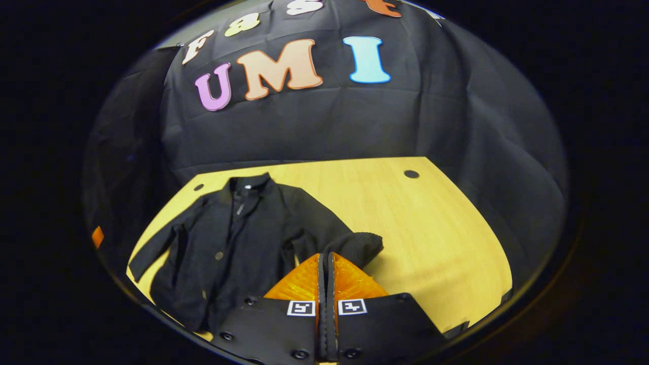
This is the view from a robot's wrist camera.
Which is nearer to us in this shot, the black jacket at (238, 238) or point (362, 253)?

Point (362, 253) is nearer.

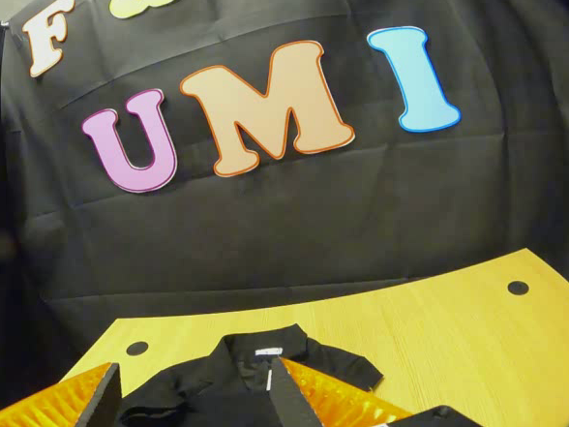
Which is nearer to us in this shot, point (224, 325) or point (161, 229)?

Point (224, 325) is nearer.

